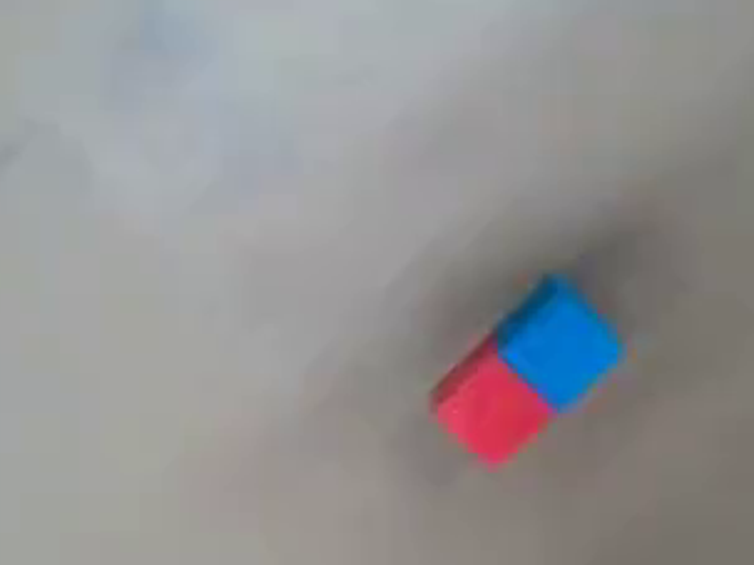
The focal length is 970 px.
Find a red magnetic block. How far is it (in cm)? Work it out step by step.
Location: (486, 406)
Edges: (456, 435), (519, 379)
Size in the image = sqrt((519 - 456)^2 + (435 - 379)^2) = 84 px
Real size ≈ 3.3 cm
Depth = focal length * real size / size in the image = 970 * 3.3 / 84 = 38.1 cm
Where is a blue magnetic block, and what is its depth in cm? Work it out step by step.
Location: (553, 339)
Edges: (520, 305), (596, 381)
Size in the image = sqrt((596 - 520)^2 + (381 - 305)^2) = 107 px
Real size ≈ 4.2 cm
Depth = focal length * real size / size in the image = 970 * 4.2 / 107 = 38.1 cm
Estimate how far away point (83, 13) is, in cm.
36.8
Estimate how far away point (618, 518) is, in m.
0.425
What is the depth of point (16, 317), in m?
0.404
